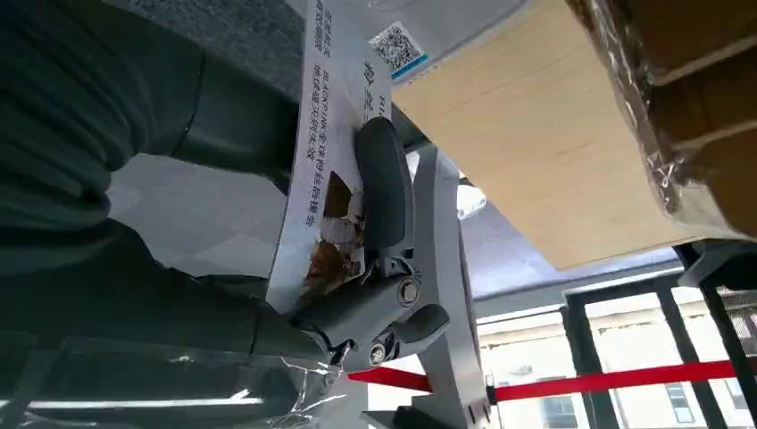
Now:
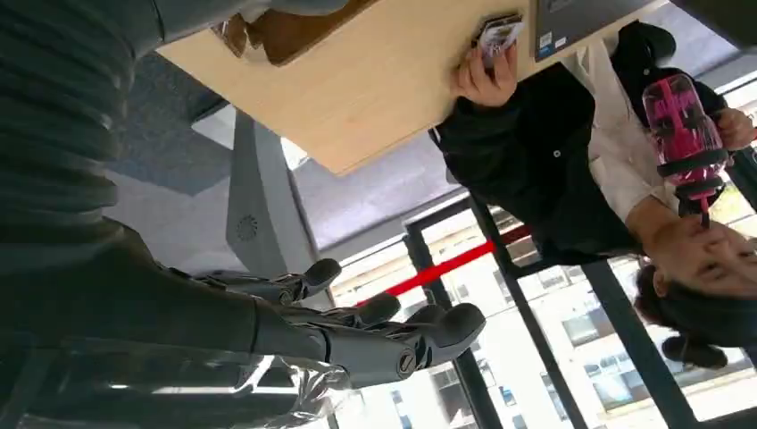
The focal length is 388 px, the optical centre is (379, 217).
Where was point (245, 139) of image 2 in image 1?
[424, 187]
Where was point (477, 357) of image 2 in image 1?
out of view
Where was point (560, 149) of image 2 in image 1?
out of view
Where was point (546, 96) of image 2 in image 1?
out of view
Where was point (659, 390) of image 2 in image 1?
out of view
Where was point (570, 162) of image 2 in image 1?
out of view
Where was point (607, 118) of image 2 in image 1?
out of view
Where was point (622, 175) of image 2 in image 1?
out of view
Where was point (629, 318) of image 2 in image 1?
out of view
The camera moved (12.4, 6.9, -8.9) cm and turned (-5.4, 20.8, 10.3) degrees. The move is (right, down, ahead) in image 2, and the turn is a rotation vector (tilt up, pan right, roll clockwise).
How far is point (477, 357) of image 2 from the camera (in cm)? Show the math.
In image 1: out of view, so can't triangulate
Depth ≈ 318.9 cm
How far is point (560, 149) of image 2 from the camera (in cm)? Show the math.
In image 1: out of view, so can't triangulate
Depth ≈ 79.4 cm
